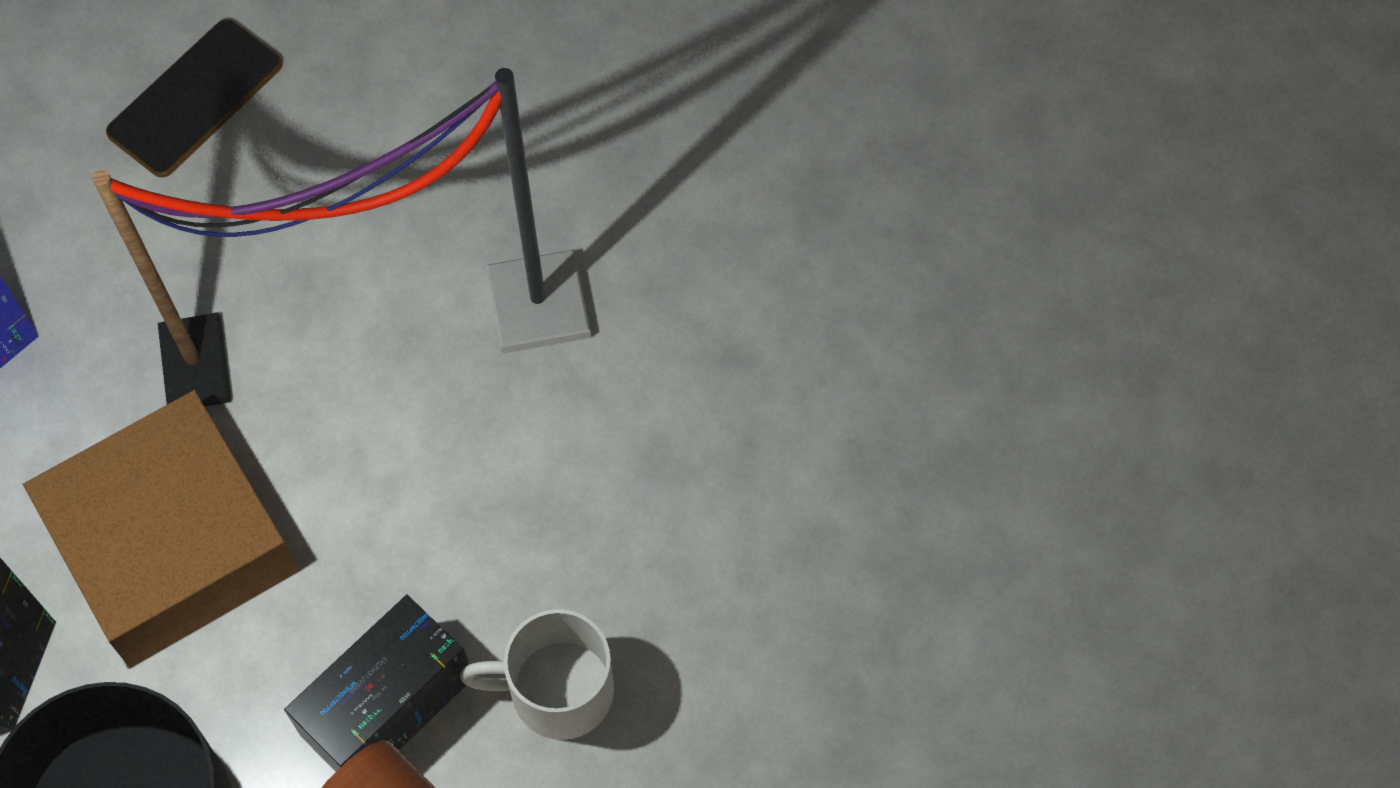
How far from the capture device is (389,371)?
1.876m

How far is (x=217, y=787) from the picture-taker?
165.1 cm

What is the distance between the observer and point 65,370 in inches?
73.85

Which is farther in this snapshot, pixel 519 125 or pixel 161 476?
pixel 161 476

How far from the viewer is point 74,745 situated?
1741 millimetres

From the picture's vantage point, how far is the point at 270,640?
1780 mm

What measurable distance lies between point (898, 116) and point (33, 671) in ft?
2.879

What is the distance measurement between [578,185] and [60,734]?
2.093 ft

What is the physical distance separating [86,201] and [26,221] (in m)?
0.054

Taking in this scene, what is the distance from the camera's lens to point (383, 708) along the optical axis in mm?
1674

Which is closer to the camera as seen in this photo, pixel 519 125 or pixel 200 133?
pixel 519 125

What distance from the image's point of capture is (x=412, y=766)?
119.5 cm

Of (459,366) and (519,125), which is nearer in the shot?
(519,125)

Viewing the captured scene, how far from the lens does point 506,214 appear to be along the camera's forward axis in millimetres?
1936

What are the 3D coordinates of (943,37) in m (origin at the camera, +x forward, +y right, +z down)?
(2.010, 0.222, -0.324)

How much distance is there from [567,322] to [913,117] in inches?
14.56

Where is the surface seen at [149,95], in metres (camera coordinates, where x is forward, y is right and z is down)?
(1.975, -0.492, -0.267)
